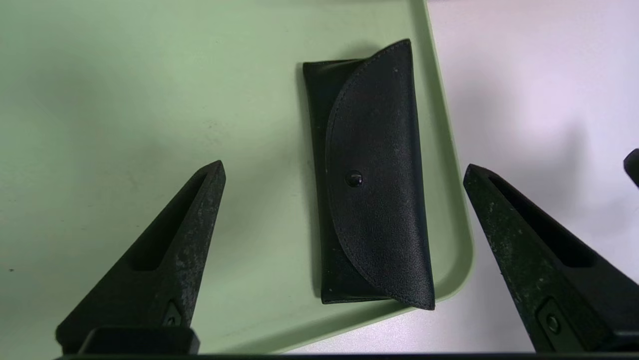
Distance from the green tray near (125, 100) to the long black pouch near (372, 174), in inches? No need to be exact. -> Roughly 6 in.
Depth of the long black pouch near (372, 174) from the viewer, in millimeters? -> Its depth is about 199 mm.
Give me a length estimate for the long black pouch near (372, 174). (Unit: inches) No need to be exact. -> Around 6 in, longest side.
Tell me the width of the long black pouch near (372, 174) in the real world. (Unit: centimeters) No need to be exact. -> Something like 7 cm.
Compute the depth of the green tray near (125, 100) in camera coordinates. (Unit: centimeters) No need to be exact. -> Looks like 20 cm.
